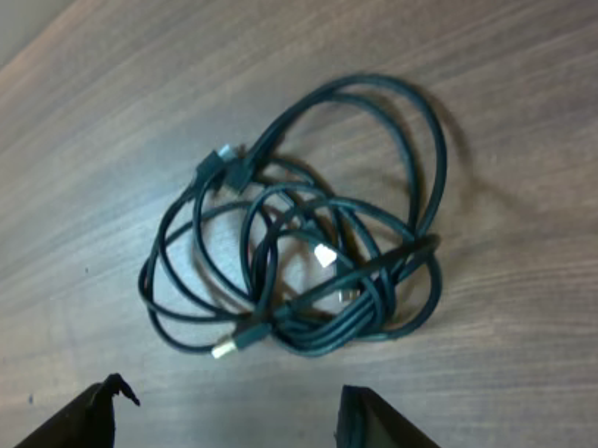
Input: Work out how far the point at (x=581, y=244) is from the camera's viewpoint. Use metres.
Output: 0.253 m
Input: How far off is the point at (x=448, y=304) from whoever took this picture in metres?
Output: 0.280 m
Input: i need the depth for the point at (x=512, y=112)
Use metres.
Output: 0.270 m
Input: Judging from the image, how far is the point at (x=460, y=431) from the point at (x=448, y=304) in metres?
Output: 0.070 m
Input: What depth does the camera see the point at (x=460, y=431) at in metres?
Output: 0.274 m
Input: Is it more than 0.5 m from the camera to the point at (x=135, y=218)?
Output: no
